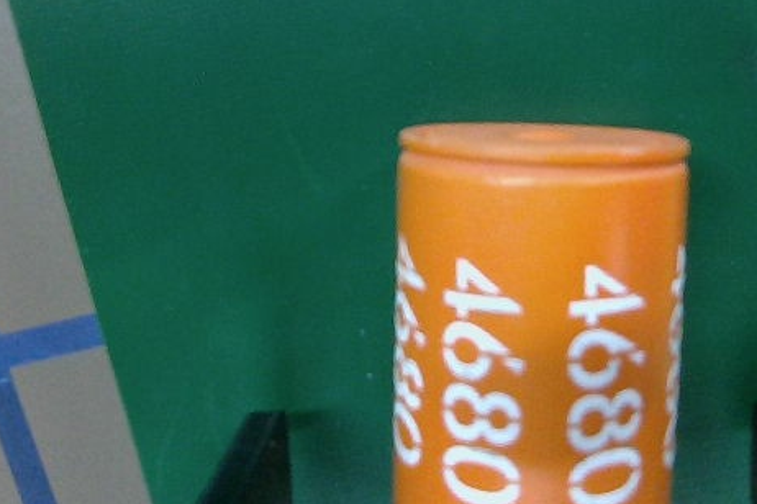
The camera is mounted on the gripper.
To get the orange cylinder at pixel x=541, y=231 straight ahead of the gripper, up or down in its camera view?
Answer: Up.
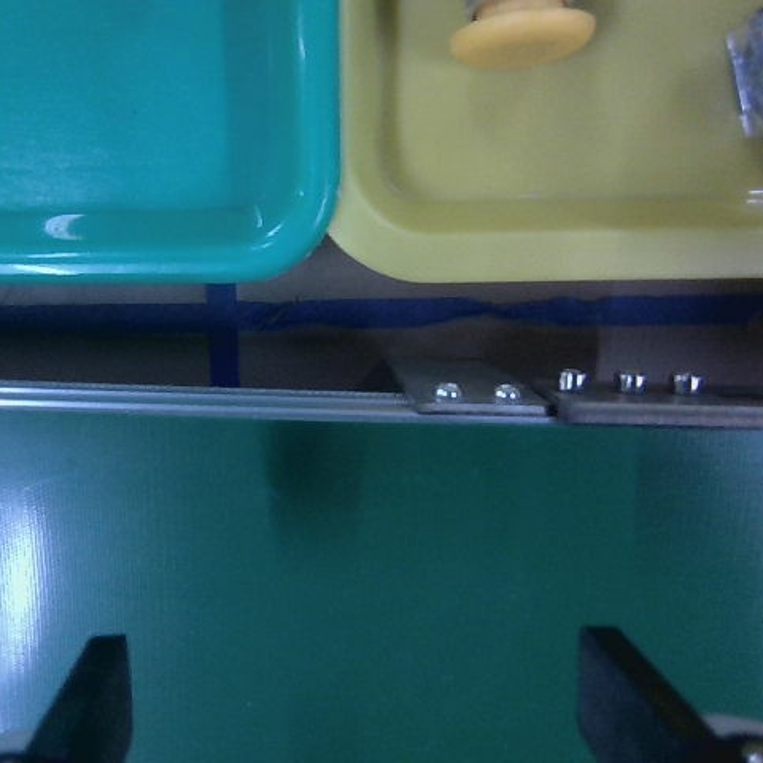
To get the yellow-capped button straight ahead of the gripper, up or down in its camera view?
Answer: Up.
